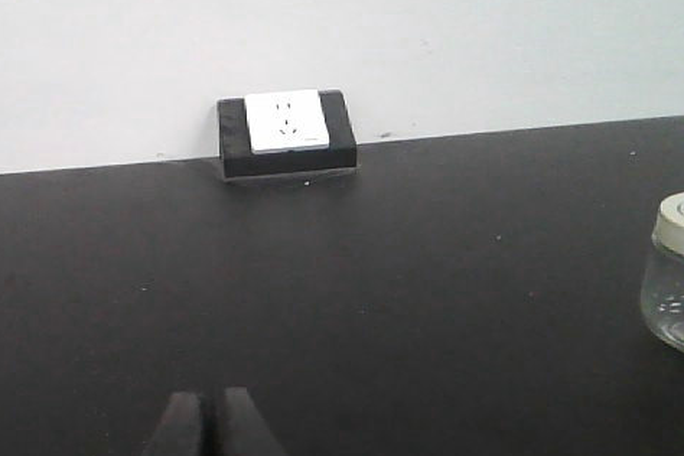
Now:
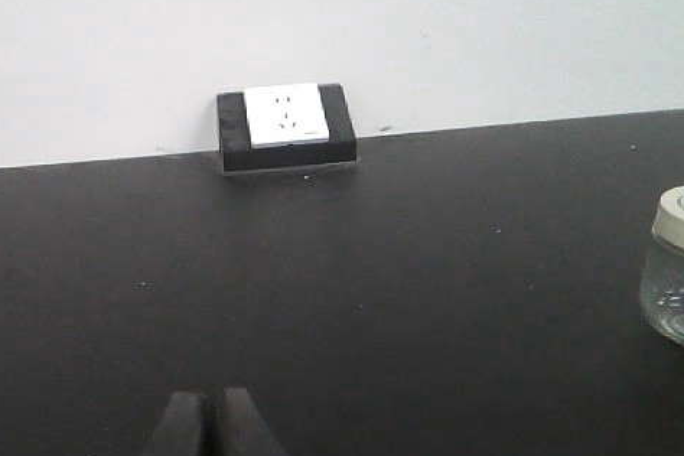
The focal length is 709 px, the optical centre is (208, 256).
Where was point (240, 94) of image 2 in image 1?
[240, 100]
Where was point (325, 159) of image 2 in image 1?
[325, 165]
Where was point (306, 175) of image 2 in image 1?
[306, 181]
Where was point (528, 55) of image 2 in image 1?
[529, 62]
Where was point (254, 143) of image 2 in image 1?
[255, 149]
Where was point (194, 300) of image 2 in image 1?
[194, 306]
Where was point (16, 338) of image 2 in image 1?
[16, 343]
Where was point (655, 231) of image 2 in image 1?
[655, 238]
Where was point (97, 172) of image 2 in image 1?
[98, 178]
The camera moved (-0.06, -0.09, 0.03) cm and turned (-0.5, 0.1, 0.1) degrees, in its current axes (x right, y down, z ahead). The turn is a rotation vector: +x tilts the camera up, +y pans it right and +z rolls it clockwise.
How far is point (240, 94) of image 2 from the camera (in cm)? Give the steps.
Match in image 1: (240, 100)
Lens distortion: small
Without the rotation = (240, 100) rotated by (0.5, -0.1, -0.1) degrees = (239, 93)
Disparity in x = 239 − 240 = -1 px, too small to triangulate
Depth ≈ 82.2 cm
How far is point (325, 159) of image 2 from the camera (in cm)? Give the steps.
Match in image 1: (325, 165)
Lens distortion: small
Without the rotation = (325, 165) rotated by (0.5, -0.1, -0.1) degrees = (324, 159)
Disparity in x = 324 − 325 = -1 px, too small to triangulate
Depth ≈ 77.9 cm
